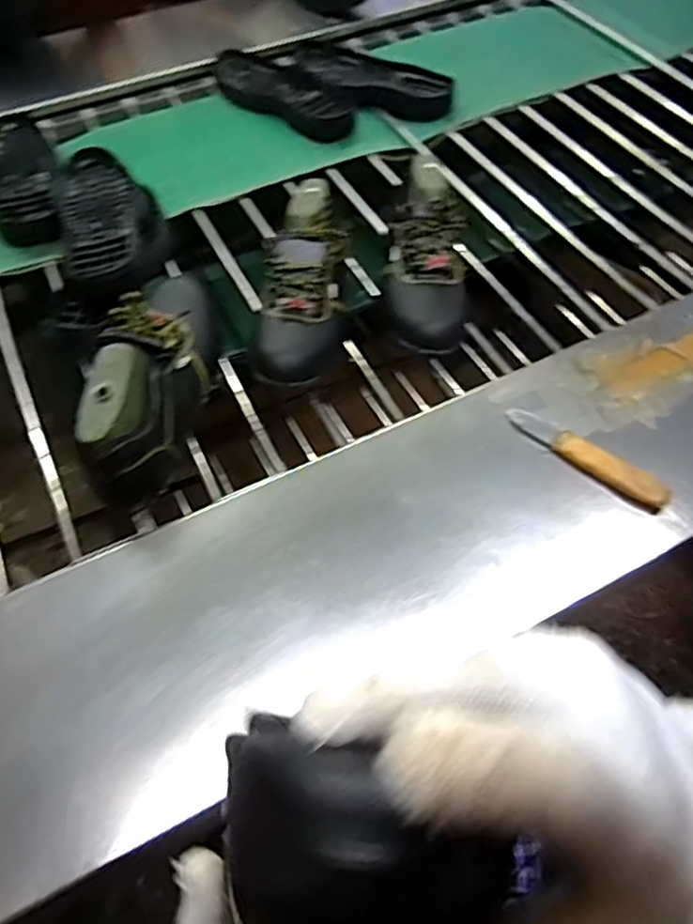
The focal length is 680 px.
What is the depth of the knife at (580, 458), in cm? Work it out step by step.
Opposite edges: (506, 415), (669, 504)
Real span across the line of sight ≈ 17.5 cm
Apparent span = √((669 − 506)² + (504 − 415)²) = 186 px
Depth = focal length × real span / apparent span = 680 × 17.5 / 186 = 64.0 cm
